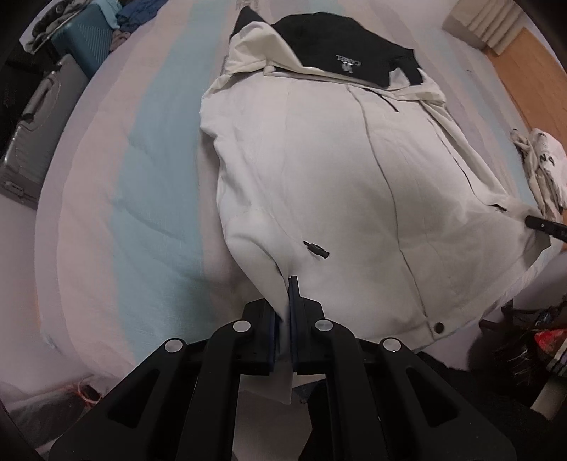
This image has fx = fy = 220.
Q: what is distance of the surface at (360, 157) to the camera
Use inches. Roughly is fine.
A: approximately 11 in
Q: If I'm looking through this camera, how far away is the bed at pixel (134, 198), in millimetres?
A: approximately 249 mm
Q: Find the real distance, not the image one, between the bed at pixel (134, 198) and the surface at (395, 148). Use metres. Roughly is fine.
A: approximately 0.39 m
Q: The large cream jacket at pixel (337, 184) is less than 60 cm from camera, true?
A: yes
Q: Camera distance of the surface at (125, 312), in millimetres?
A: approximately 215 mm
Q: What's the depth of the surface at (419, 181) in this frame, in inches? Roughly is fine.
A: approximately 11 in
